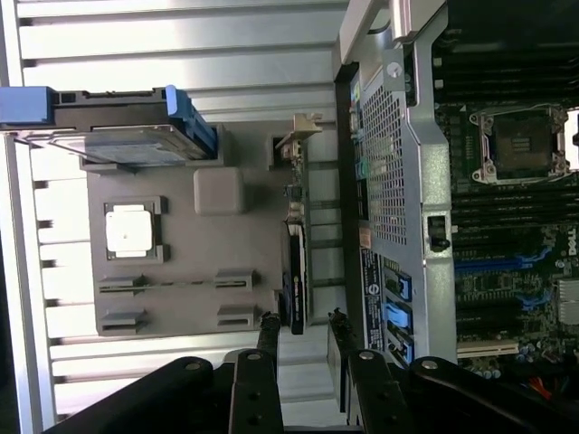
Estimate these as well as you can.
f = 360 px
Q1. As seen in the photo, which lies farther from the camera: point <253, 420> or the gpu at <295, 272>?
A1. gpu at <295, 272>

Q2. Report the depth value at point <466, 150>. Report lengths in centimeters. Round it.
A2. 34

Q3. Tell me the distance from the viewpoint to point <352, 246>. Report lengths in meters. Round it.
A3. 0.35

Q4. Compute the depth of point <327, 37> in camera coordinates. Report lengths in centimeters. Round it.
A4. 35

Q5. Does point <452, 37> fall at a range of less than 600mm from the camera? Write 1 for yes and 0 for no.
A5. 1

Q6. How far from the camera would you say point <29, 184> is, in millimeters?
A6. 352

